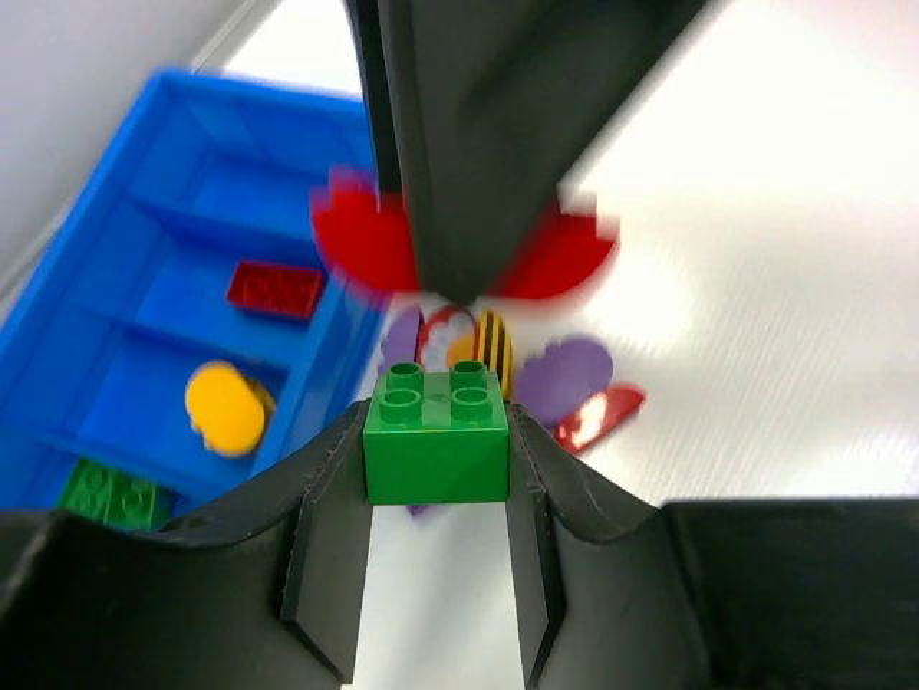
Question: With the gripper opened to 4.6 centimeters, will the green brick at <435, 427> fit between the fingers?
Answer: yes

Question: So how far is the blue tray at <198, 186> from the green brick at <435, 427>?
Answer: Just about 40.7 centimeters.

